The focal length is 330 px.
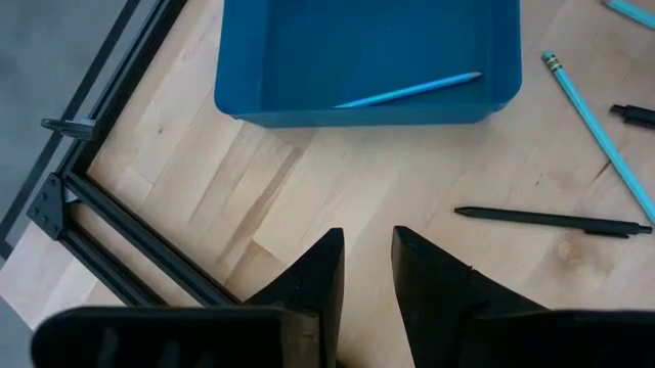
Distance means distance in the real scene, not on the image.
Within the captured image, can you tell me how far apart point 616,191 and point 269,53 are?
0.36 meters

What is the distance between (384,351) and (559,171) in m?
0.22

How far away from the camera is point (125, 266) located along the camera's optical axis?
38.3 centimetres

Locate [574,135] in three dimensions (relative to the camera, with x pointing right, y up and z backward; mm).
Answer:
(212, 45, -285)

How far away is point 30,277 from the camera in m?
0.42

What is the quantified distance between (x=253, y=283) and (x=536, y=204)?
0.914ft

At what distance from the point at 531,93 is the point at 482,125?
0.05m

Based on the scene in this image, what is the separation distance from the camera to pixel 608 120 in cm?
28.0

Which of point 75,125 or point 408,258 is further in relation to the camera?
point 75,125

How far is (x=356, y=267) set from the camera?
0.32 meters

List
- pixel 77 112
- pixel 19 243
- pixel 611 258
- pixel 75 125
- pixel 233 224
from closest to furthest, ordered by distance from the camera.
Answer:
pixel 611 258, pixel 233 224, pixel 75 125, pixel 19 243, pixel 77 112

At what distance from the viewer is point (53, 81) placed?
5.452ft

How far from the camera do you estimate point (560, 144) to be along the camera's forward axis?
28.6 centimetres

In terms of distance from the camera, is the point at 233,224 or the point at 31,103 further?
the point at 31,103

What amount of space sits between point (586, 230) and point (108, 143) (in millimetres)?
518

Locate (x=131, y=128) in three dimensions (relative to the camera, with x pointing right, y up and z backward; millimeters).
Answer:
(-247, 73, -408)

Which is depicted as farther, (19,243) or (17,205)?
(17,205)

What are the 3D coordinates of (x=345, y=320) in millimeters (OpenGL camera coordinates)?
(14, -127, -315)

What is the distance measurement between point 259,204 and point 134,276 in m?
0.17

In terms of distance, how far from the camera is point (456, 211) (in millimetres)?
297

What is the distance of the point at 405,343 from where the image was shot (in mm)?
298

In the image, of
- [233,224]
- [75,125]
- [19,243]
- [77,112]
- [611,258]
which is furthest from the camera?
[77,112]

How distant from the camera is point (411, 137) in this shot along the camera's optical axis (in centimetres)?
32.1
